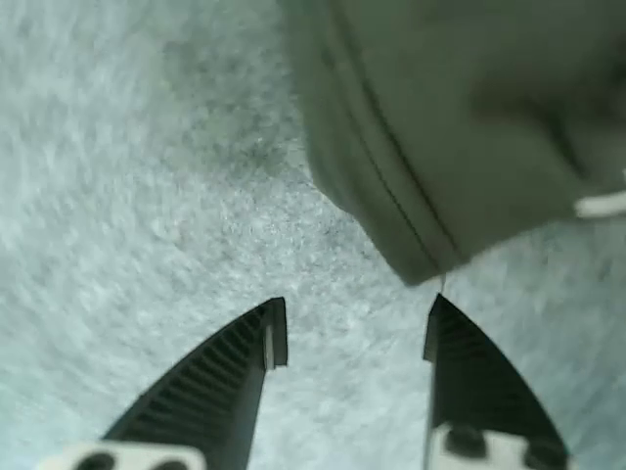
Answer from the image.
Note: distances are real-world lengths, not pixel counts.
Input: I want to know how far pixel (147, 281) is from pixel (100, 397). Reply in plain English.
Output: Pixel (147, 281) and pixel (100, 397) sit about 6.5 centimetres from each other.
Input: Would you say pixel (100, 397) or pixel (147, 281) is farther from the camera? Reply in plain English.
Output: Comparing pixel (100, 397) with pixel (147, 281), the object at greater depth is pixel (100, 397).
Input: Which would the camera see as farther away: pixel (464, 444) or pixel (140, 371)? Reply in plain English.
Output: Of pixel (464, 444) and pixel (140, 371), the more remote from the camera is pixel (140, 371).
